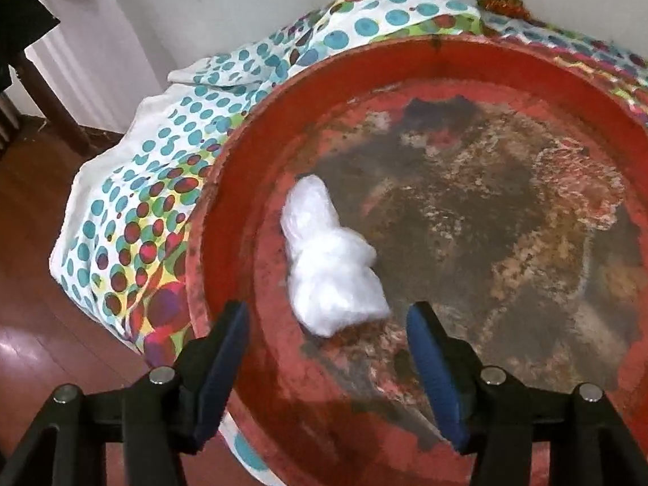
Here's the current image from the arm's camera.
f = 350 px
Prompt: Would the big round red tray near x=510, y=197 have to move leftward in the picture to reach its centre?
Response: yes

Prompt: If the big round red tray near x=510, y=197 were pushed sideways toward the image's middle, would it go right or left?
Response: left

